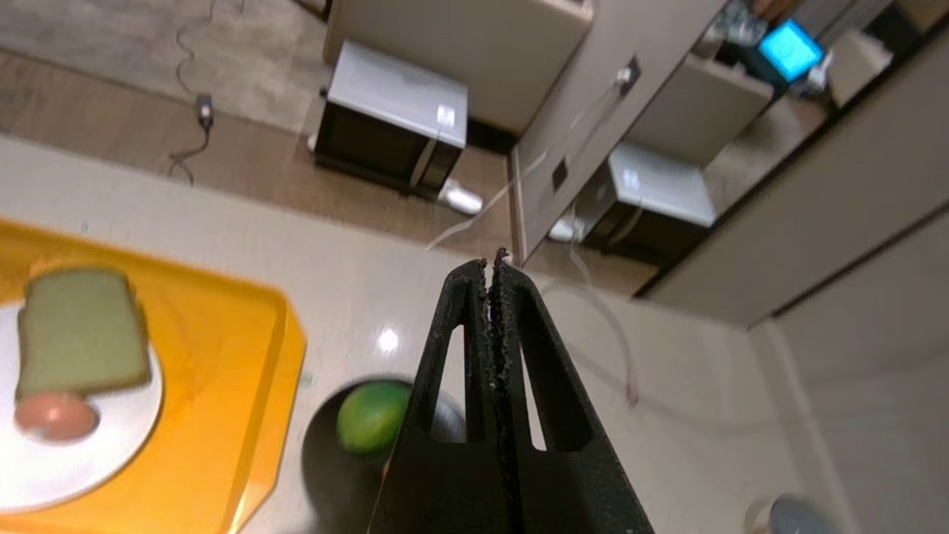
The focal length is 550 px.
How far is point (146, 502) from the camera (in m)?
0.49
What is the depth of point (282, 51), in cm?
216.0
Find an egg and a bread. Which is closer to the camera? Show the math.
Egg: at (54, 415), depth ≈ 46.5 cm
Bread: at (80, 318), depth ≈ 52.0 cm
Depths: 46.5 < 52.0
Answer: egg
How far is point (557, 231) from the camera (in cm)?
216.8
